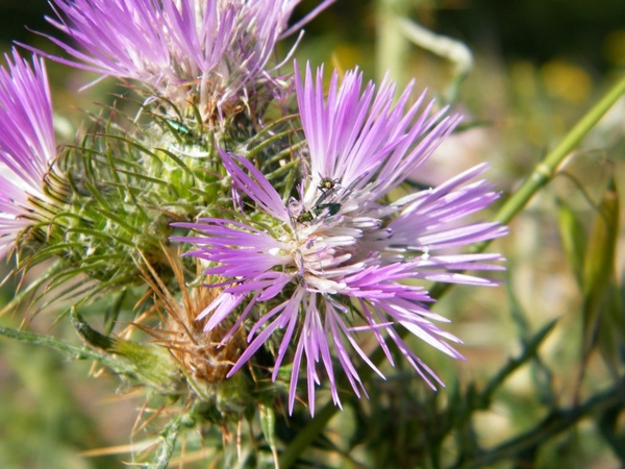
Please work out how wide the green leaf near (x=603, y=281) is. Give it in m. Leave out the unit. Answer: 0.005
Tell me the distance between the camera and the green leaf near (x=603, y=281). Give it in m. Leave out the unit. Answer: 0.157
